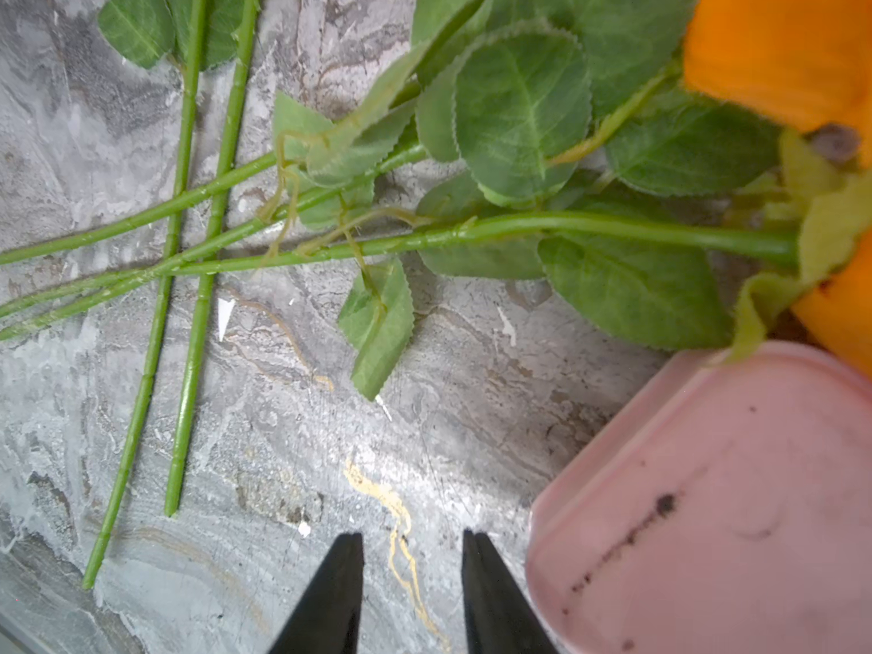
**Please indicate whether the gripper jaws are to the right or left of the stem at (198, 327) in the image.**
Right

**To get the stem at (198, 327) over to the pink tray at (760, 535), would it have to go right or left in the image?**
Right

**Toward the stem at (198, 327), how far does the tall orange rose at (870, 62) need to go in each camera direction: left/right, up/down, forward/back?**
6.4 inches left, 1.3 inches down, 4.7 inches forward

